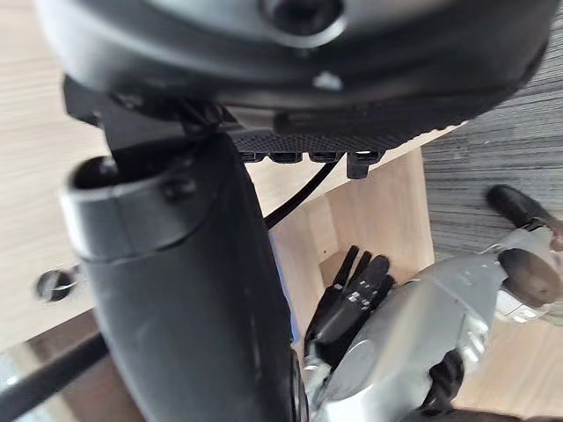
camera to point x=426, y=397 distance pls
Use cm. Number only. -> 19.7
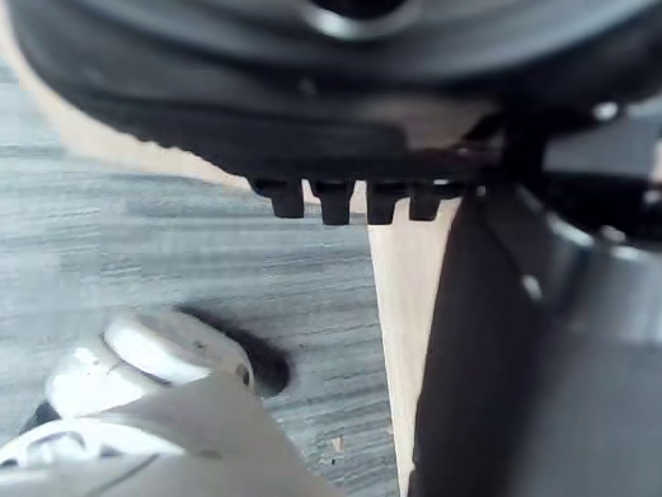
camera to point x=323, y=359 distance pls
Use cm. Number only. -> 58.6
